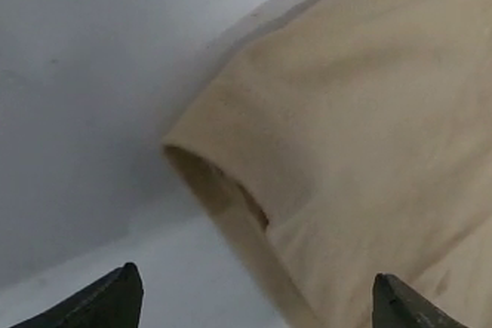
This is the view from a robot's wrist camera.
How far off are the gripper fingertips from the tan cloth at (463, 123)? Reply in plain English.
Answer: Approximately 4.5 inches.
